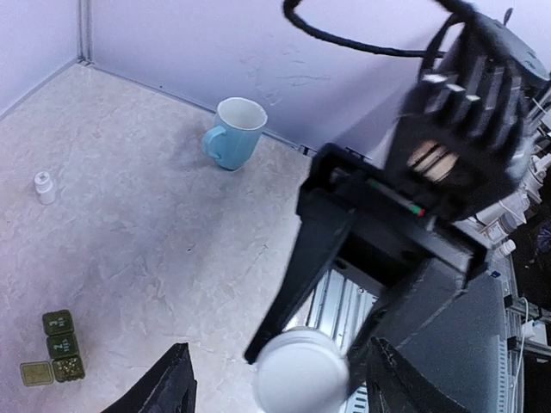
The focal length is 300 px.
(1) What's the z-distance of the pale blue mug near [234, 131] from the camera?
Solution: Roughly 45.1 centimeters.
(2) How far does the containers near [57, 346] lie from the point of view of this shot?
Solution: Approximately 27.1 centimeters.
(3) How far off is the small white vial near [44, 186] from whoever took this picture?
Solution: About 36.0 centimeters.
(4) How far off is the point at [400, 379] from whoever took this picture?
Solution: About 6.6 centimeters.
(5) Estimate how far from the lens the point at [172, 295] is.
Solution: It's about 38.7 centimeters away.
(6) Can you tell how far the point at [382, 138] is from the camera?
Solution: Its depth is about 64.6 centimeters.
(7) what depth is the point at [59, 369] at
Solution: I'd say 26.3 centimeters.
